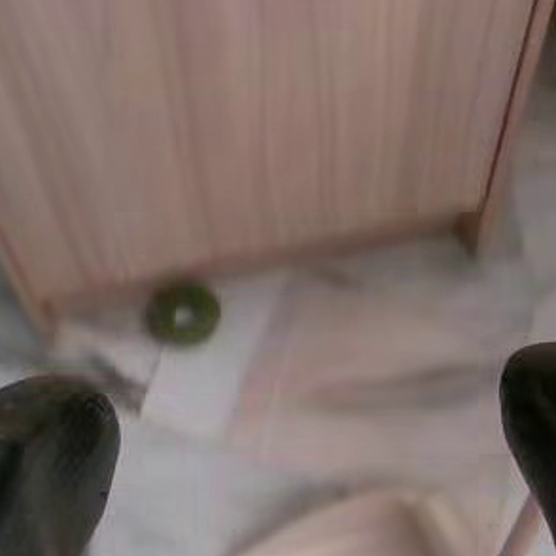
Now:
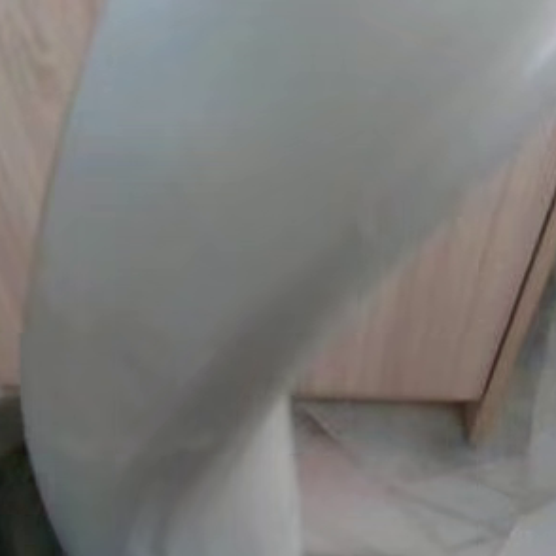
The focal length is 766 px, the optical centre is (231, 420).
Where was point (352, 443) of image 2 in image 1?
[372, 283]
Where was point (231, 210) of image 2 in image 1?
out of view
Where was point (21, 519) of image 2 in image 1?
on the gripper
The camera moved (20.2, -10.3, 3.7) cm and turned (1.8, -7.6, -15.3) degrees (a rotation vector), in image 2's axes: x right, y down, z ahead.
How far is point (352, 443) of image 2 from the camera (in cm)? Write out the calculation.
In image 1: (372, 283)
Lens distortion: small
With the camera's turn undone = (372, 283) rotated by (-1.8, 7.6, 15.3) degrees = (508, 360)
Disparity in x = 508 - 352 = 156 px
Pixels from centre = 508 - 231 = 277 px
Depth = (focal length × move right - pixels from centre × move ahead) / disparity = (766 × 20.2 - 277 × 3.7) / 156 = (15473.2 - 1024.9) / 156 = 14448.3 / 156 = 92.6 cm
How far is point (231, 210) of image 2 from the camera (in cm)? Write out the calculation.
In image 1: out of view, so can't triangulate
Depth by eye ≈ 5.8 cm
